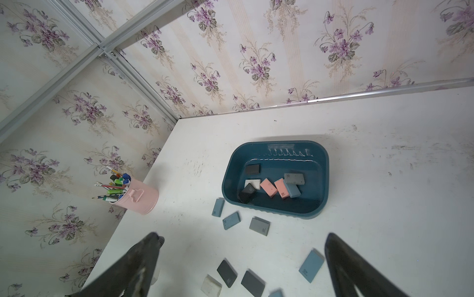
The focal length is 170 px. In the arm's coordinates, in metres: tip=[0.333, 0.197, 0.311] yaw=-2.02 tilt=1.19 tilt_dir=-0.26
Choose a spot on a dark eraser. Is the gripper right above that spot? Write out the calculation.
Dark eraser: at (227, 274)
Spot straight below the gripper: (309, 277)
Offset right in the picture: about -0.168 m
Offset up in the picture: about 0.009 m
Picture right, in the arm's axes = (cos(yaw), sin(yaw)) = (cos(-2.02), sin(-2.02)) = (-0.434, -0.901)
Picture up, in the arm's axes = (-sin(yaw), cos(yaw)) = (0.901, -0.434)
Move = offset right * picture right + offset up * picture up = -0.168 * (-0.434, -0.901) + 0.009 * (0.901, -0.434) = (0.081, 0.147) m
Goal = tip + move = (0.333, 0.197) + (0.081, 0.147) = (0.414, 0.344) m
Distance to move = sqrt(0.081^2 + 0.147^2) = 0.168 m
Lined up (within 0.02 m)? 0.168 >= 0.02, so no
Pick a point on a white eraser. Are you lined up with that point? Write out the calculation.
White eraser: at (254, 182)
Spot straight below the gripper: (309, 277)
Offset right in the picture: about -0.091 m
Offset up in the picture: about 0.199 m
Picture right, in the arm's axes = (cos(yaw), sin(yaw)) = (cos(-2.02), sin(-2.02)) = (-0.434, -0.901)
Picture up, in the arm's axes = (-sin(yaw), cos(yaw)) = (0.901, -0.434)
Move = offset right * picture right + offset up * picture up = -0.091 * (-0.434, -0.901) + 0.199 * (0.901, -0.434) = (0.219, -0.004) m
Goal = tip + move = (0.333, 0.197) + (0.219, -0.004) = (0.552, 0.193) m
Distance to move = sqrt(0.219^2 + (-0.004)^2) = 0.219 m
Lined up (within 0.02 m)? 0.219 >= 0.02, so no
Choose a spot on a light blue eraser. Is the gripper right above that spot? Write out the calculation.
Light blue eraser: at (231, 221)
Spot straight below the gripper: (309, 277)
Offset right in the picture: about -0.163 m
Offset up in the picture: about 0.113 m
Picture right, in the arm's axes = (cos(yaw), sin(yaw)) = (cos(-2.02), sin(-2.02)) = (-0.434, -0.901)
Picture up, in the arm's axes = (-sin(yaw), cos(yaw)) = (0.901, -0.434)
Move = offset right * picture right + offset up * picture up = -0.163 * (-0.434, -0.901) + 0.113 * (0.901, -0.434) = (0.173, 0.098) m
Goal = tip + move = (0.333, 0.197) + (0.173, 0.098) = (0.506, 0.295) m
Distance to move = sqrt(0.173^2 + 0.098^2) = 0.199 m
Lined up (within 0.02 m)? 0.199 >= 0.02, so no
